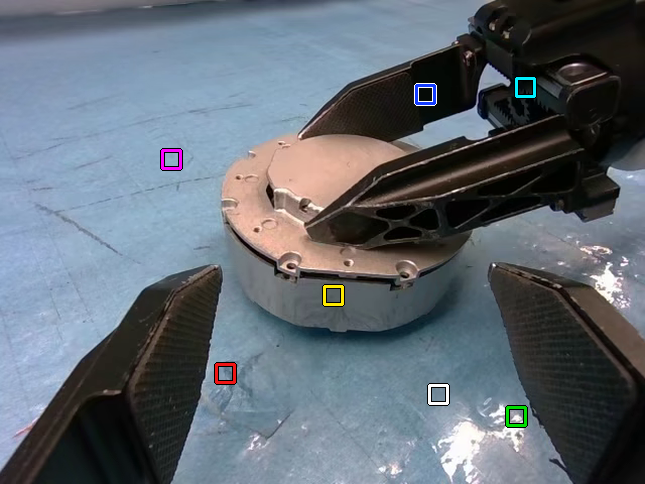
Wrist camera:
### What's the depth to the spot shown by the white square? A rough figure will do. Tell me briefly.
Somewhere near 127 mm.

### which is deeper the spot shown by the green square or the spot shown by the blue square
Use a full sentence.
The spot shown by the blue square sits farther back.

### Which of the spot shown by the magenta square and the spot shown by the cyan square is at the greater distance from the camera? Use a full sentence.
That would be the spot shown by the magenta square.

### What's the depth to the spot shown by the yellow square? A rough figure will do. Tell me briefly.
About 123 mm from the camera.

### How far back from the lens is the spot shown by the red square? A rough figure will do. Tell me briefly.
I'd estimate 130 mm.

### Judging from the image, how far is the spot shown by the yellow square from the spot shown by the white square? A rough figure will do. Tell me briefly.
I'd say 48 mm.

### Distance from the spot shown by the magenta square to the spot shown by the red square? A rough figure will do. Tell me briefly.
It's about 146 mm.

